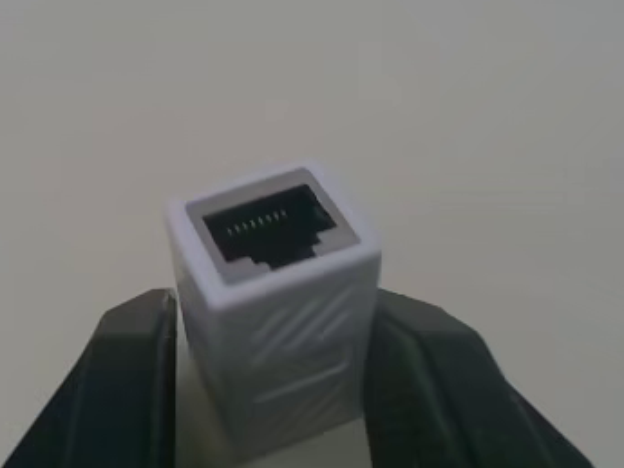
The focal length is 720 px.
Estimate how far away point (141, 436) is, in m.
0.067
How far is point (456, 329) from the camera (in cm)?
8.1
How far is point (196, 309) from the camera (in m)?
0.086
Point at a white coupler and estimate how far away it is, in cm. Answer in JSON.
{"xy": [275, 300], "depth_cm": 7.9}
